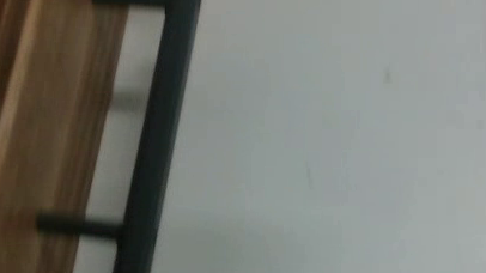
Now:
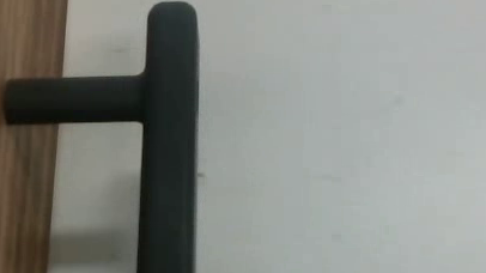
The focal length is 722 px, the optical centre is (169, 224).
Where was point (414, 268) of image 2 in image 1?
out of view
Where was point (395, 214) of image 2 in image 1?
out of view
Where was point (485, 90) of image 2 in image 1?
out of view
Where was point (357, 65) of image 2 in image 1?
out of view
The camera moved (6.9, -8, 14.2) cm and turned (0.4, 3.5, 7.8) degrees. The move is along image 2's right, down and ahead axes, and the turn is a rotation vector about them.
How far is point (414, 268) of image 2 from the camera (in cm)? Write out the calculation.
Same point in image 1: out of view, so can't triangulate
Depth ~ 24.5 cm
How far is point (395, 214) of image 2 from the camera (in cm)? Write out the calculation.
Same point in image 1: out of view, so can't triangulate
Depth ~ 25.2 cm
